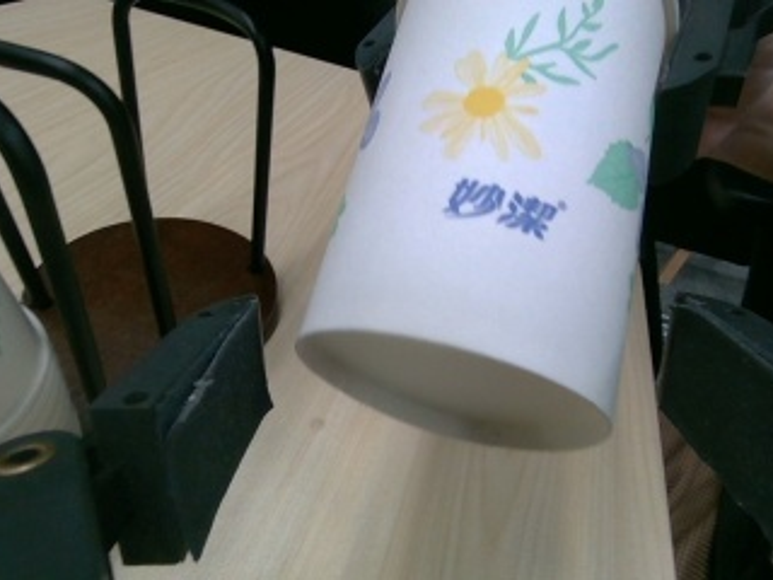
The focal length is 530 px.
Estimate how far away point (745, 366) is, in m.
0.068
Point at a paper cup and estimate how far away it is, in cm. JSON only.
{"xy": [465, 325], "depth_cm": 7.3}
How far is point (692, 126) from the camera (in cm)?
10.3
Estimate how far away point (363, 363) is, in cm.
8.9
